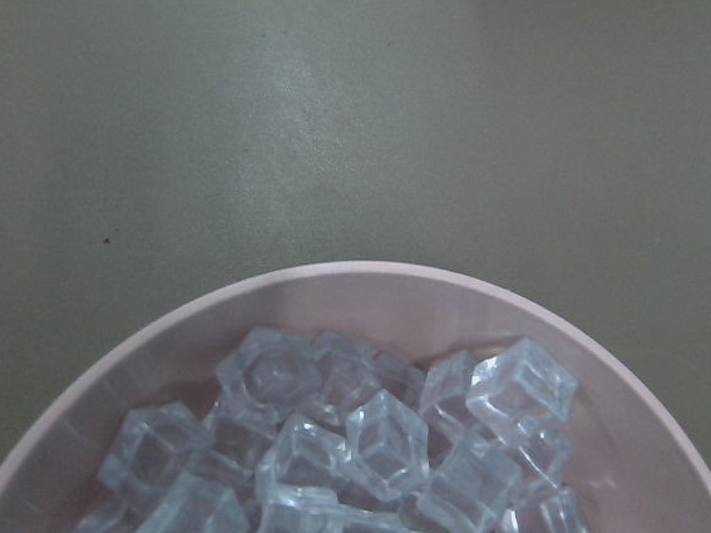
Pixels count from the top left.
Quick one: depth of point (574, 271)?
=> about 28.4 centimetres
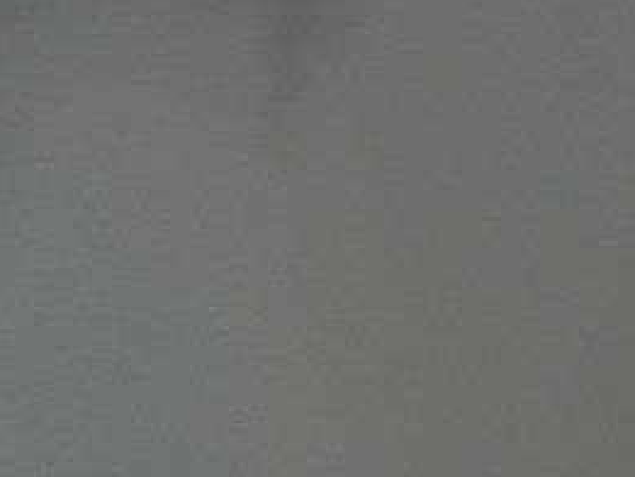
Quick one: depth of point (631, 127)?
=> about 38.1 centimetres
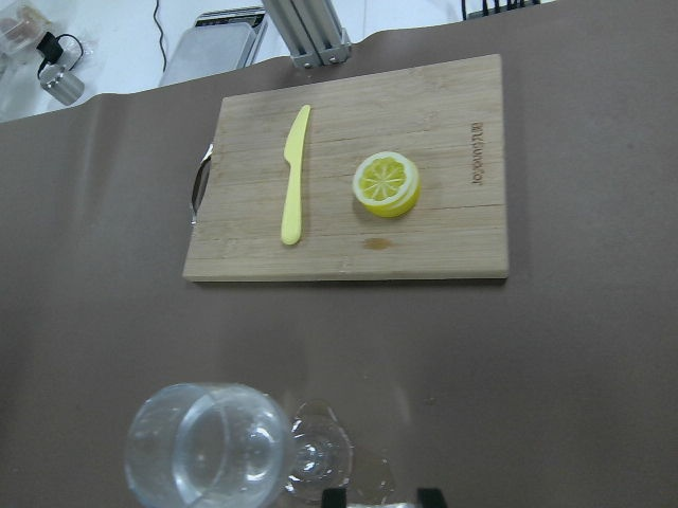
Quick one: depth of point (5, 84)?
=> about 103.9 centimetres
